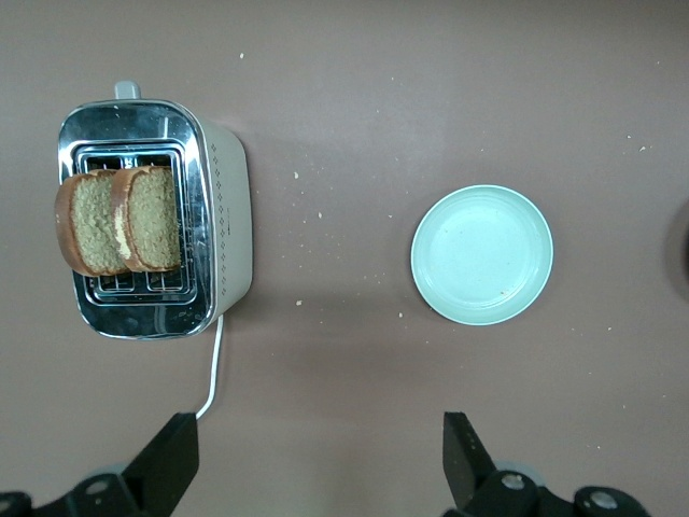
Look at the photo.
Before I do anything, I need to know how wide the blue plate is. [inches] Roughly is fine. Spell it out.
Answer:
eight inches
What is the Euclidean distance between the bread slice at (144, 209) and the blue plate at (481, 247) (inches)? Roughly is fine. Spell it out.
Answer:
seventeen inches
Need to know how long the bread slice at (144, 209) is before moving on. [inches] Roughly is fine. Spell it out.
Answer:
four inches
